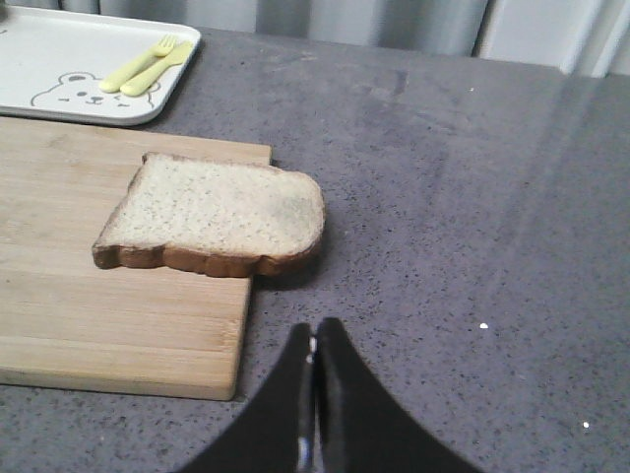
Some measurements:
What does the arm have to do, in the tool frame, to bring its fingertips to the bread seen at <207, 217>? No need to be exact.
The gripper should go 7 centimetres left, 4 centimetres down and 20 centimetres forward.
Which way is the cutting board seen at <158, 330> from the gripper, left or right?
left
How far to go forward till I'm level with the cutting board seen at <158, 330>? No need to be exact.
That'd be 13 centimetres.
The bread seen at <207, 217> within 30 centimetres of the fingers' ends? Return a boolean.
true
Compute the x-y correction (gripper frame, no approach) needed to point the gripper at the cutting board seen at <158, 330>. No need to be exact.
Move 9 centimetres left and 8 centimetres down.
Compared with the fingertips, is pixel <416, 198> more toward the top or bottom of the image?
Pixel <416, 198> is closer to the top edge than the fingertips.
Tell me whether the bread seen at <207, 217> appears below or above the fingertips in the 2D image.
The bread seen at <207, 217> appears above the fingertips in the 2D image.
